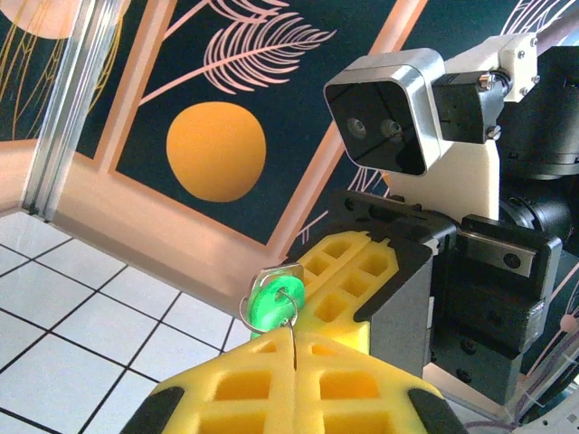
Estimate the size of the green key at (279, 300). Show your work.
True size ~ 2.2 cm
Edge pixels: (250, 323), (302, 283)
Size in the image = sqrt((302 - 250)**2 + (323 - 283)**2) = 66 px
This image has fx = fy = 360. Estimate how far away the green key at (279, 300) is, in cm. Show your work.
Depth = focal length * true size / size in the image = 360 * 2.2 / 66 = 12.0 cm
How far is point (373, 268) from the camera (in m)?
0.136
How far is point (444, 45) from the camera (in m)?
0.562
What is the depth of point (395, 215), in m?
0.158
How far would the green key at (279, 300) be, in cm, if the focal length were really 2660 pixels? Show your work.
Depth = focal length * true size / size in the image = 2660 * 2.2 / 66 = 88.7 cm
